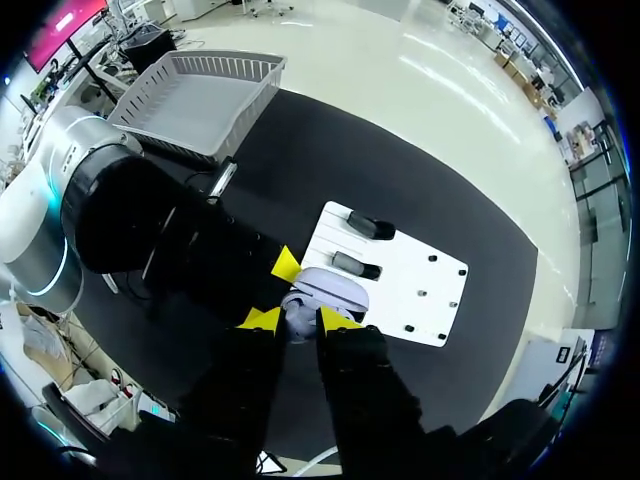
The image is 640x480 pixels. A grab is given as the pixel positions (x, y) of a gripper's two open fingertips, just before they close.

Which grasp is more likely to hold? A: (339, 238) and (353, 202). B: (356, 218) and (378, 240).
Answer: A

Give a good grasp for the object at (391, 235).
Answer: [[362, 244], [370, 214]]

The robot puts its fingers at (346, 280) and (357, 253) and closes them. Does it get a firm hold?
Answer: Yes

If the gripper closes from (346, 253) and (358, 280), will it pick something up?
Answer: No

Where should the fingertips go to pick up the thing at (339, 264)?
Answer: [[347, 280], [357, 253]]

